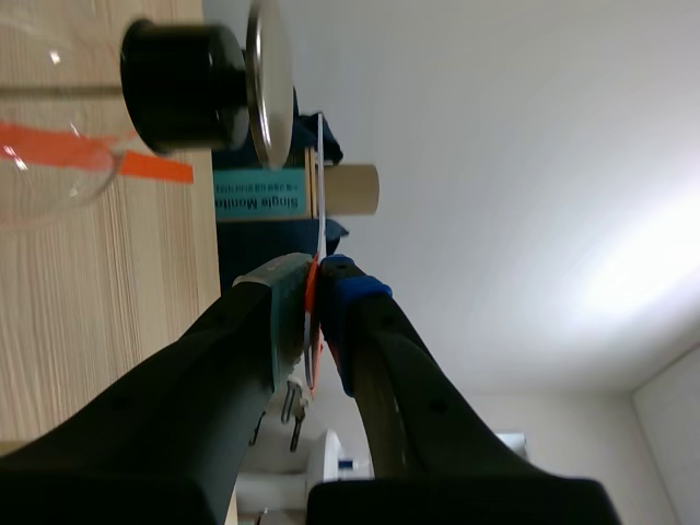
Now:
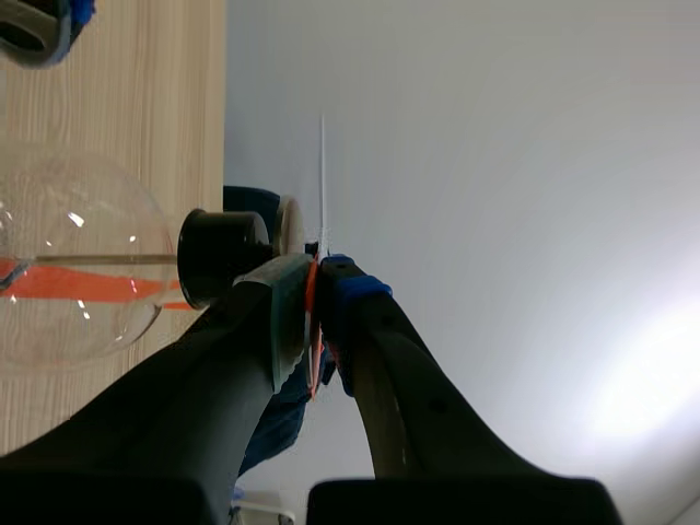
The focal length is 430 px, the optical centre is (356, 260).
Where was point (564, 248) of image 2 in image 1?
[581, 124]
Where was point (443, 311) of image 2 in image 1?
[447, 191]
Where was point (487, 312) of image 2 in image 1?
[492, 192]
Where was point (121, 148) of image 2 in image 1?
out of view
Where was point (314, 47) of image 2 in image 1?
out of view
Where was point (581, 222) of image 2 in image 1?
[603, 93]
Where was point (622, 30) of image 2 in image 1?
out of view
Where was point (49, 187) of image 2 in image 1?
out of view
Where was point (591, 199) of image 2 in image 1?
[618, 66]
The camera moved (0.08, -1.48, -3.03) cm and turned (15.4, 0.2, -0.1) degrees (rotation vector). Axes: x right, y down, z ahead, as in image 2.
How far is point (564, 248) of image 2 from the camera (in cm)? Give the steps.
Same point in image 1: (581, 124)
Lens distortion: small
Without the rotation = (581, 124) rotated by (-15.4, -0.2, 0.1) degrees = (569, 244)
Shift in x = 569 − 564 = 5 px, too small to triangulate
Estimated depth ≈ 112.4 cm
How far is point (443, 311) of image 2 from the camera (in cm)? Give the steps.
Same point in image 1: (447, 191)
Lens distortion: small
Without the rotation = (447, 191) rotated by (-15.4, -0.2, 0.1) degrees = (445, 308)
Shift in y = 308 − 311 = -3 px, too small to triangulate
Estimated depth ≈ 125.2 cm
